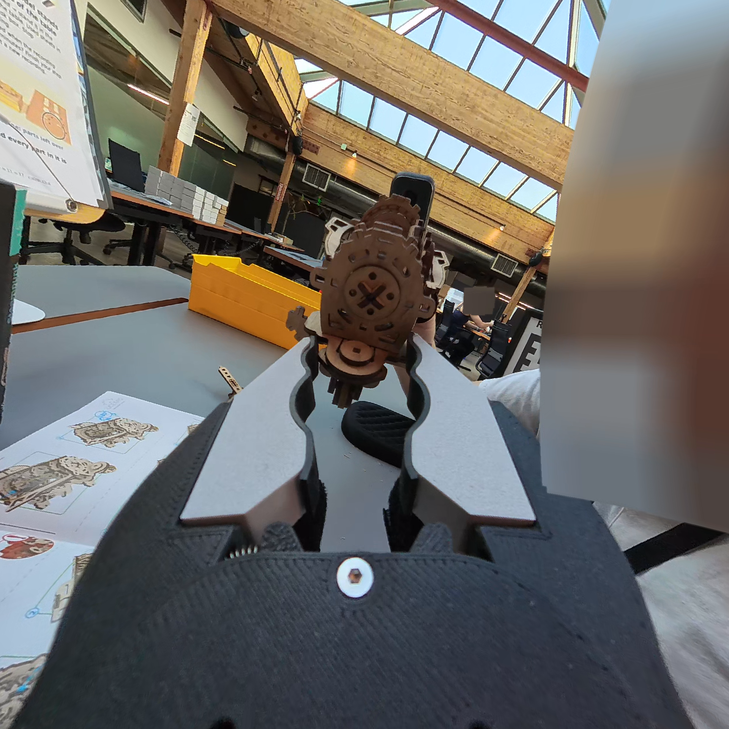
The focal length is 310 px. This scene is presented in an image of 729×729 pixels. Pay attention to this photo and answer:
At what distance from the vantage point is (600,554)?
56 millimetres

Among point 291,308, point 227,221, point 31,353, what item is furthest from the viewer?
point 227,221

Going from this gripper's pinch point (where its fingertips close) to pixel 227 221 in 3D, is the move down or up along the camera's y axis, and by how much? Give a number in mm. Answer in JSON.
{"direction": "up", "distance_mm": 1960}

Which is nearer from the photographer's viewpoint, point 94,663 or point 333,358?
point 94,663

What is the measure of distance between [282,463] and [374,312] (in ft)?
0.26

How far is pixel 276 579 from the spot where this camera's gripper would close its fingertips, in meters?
0.12

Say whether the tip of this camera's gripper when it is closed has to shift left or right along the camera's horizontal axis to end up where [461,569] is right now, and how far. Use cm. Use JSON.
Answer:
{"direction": "right", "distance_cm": 1.7}

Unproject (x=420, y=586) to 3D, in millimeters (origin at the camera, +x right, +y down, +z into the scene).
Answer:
(9, 36, 49)

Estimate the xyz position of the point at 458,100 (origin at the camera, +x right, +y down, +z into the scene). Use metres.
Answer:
(1.147, -3.238, 3.750)

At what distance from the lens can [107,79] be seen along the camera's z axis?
4.14 meters

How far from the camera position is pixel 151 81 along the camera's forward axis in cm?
474.1

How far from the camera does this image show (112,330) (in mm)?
407

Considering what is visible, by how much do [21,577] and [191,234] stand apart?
472.7 centimetres

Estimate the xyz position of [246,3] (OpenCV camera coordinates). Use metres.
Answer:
(-1.318, -4.040, 3.420)

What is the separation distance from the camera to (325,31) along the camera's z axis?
3.51 meters

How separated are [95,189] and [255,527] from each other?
1.588 feet

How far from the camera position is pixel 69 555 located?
0.539 ft

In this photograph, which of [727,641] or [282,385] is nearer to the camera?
[282,385]

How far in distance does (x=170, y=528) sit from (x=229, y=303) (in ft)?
1.90

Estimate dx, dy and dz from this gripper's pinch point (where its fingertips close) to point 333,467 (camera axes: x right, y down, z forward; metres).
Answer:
(-0.034, 0.128, 0.184)

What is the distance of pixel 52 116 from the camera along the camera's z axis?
31.5 centimetres

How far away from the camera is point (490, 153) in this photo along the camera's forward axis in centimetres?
404.0

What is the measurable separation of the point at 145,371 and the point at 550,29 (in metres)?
6.43

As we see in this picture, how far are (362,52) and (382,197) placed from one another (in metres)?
4.95

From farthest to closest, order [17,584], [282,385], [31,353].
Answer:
[31,353] > [17,584] > [282,385]

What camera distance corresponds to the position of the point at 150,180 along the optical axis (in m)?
2.70

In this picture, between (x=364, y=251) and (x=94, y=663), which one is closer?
(x=94, y=663)
